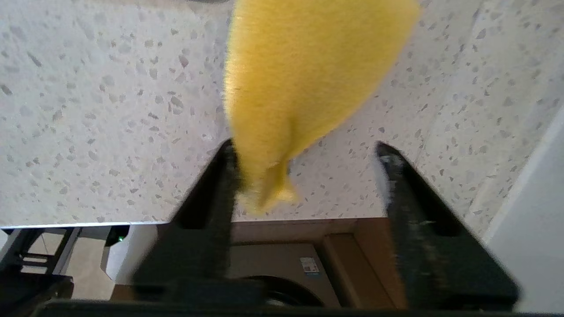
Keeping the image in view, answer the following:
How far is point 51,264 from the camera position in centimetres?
64.9

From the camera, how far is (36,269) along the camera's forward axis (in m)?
0.644
